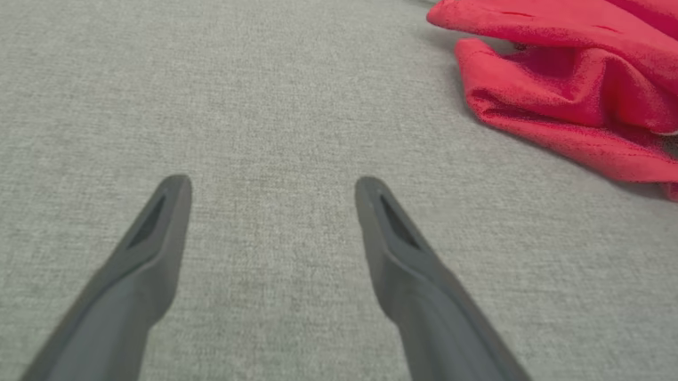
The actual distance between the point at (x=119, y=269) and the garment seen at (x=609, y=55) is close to 24 centimetres.
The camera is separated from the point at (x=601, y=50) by 22 centimetres.
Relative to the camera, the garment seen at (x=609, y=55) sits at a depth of 22 centimetres.
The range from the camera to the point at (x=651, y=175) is 22 centimetres.
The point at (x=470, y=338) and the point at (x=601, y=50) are 21 centimetres apart.
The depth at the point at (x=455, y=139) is 22 centimetres.
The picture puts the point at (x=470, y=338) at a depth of 7 centimetres.
